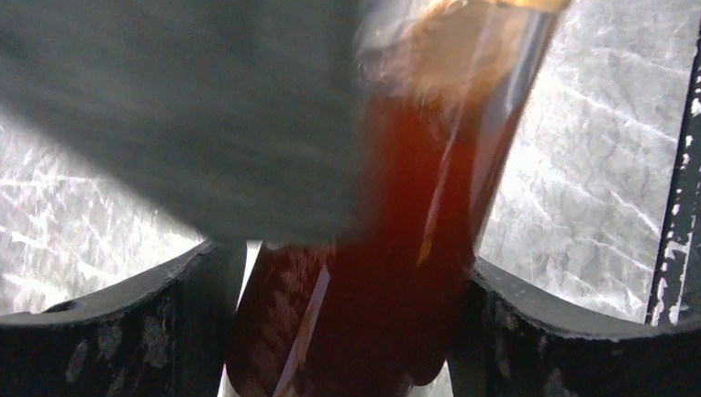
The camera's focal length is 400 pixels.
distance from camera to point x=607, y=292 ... 8.4 inches
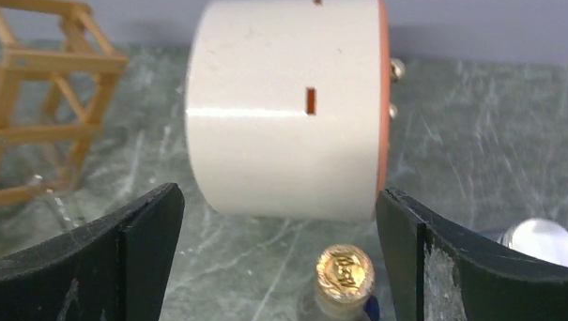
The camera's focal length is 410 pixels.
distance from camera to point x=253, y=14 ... 14.6 inches
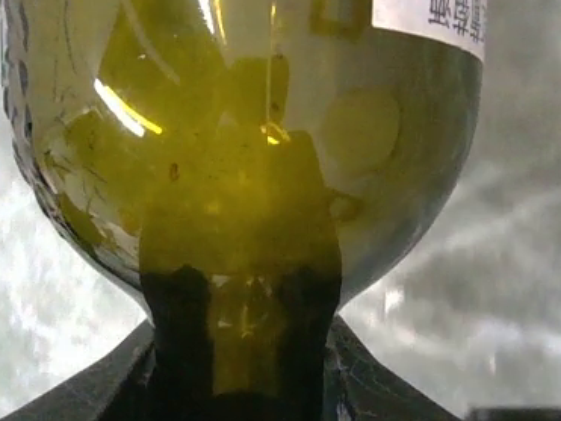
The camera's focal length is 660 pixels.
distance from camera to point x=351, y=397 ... 3.4 inches
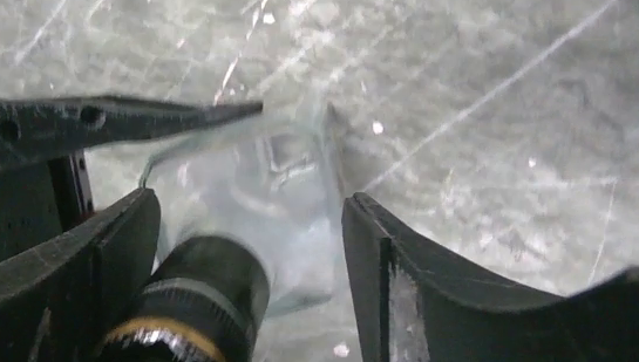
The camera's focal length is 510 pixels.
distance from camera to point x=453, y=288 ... 3.1 inches
